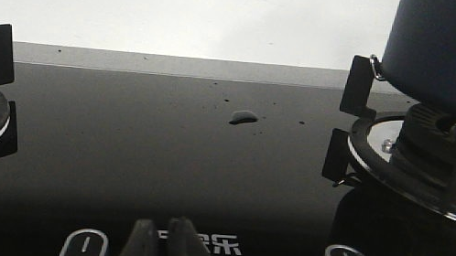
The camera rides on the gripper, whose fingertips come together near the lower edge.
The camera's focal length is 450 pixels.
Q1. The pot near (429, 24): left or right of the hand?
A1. right

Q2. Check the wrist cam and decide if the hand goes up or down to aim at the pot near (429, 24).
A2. up

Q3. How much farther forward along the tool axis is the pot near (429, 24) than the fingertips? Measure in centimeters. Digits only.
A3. 17.6

